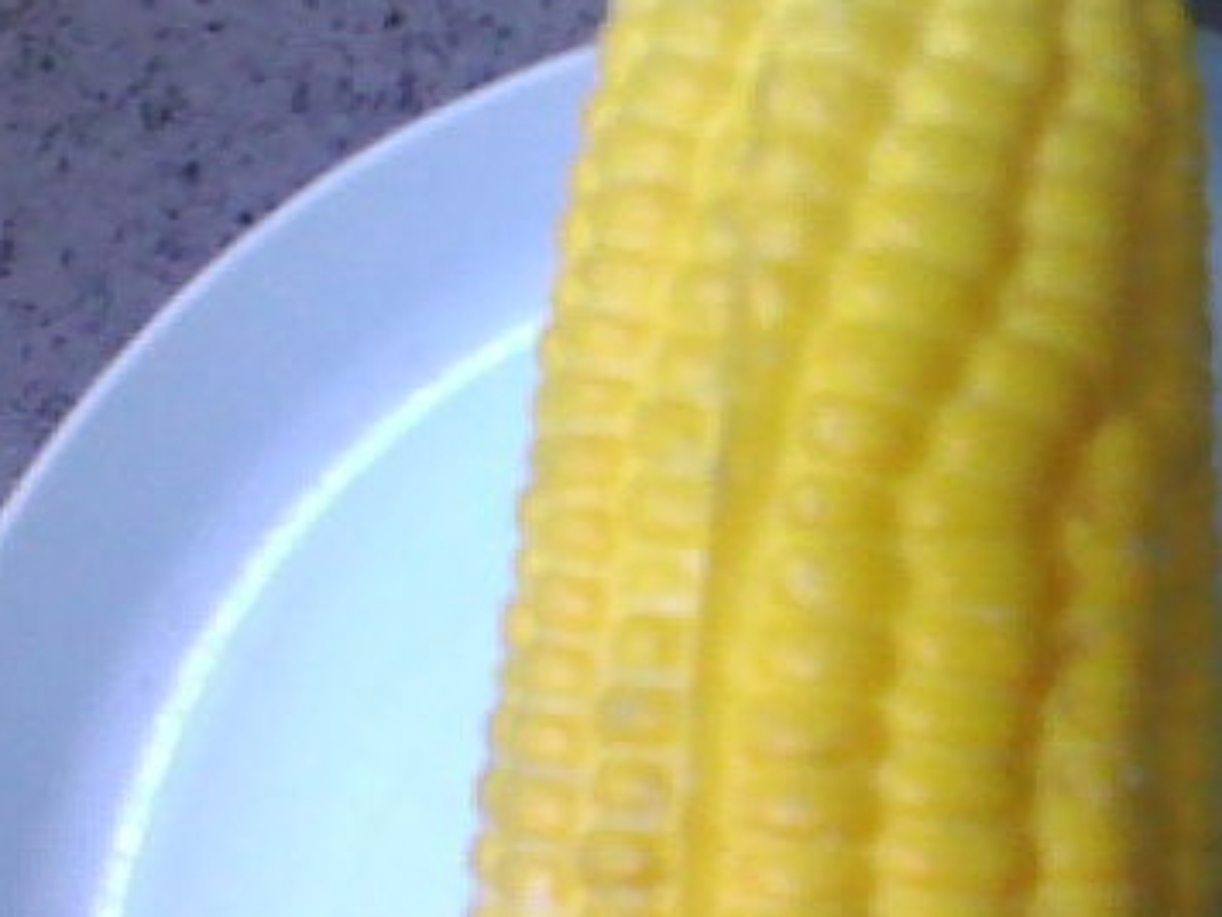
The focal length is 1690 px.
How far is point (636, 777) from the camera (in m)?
0.097
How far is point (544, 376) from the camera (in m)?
0.112
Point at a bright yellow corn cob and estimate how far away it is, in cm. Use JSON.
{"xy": [856, 836], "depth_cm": 9.4}
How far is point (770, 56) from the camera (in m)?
0.106
